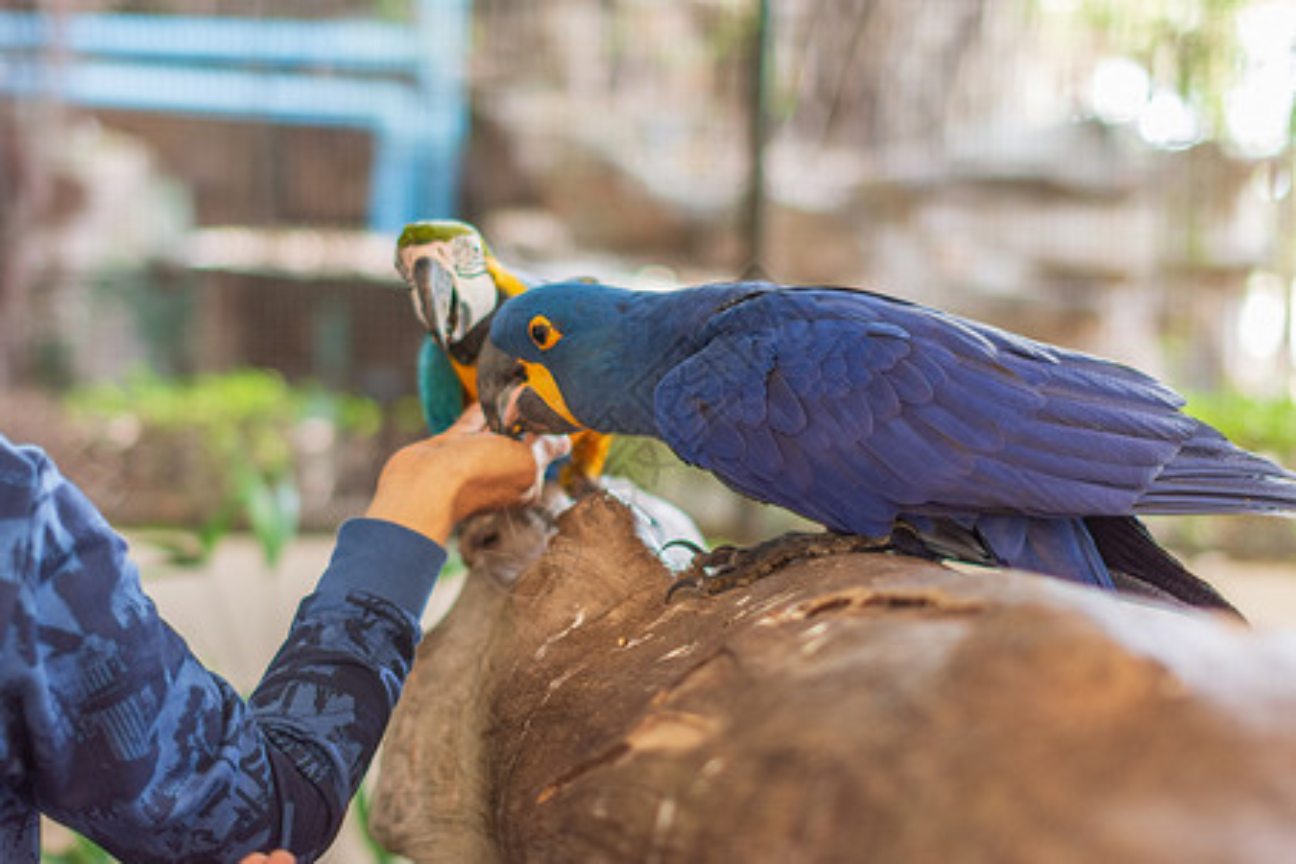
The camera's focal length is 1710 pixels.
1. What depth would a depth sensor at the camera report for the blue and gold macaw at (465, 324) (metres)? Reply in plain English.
By my estimate, the blue and gold macaw at (465, 324) is 1.135 metres from the camera.
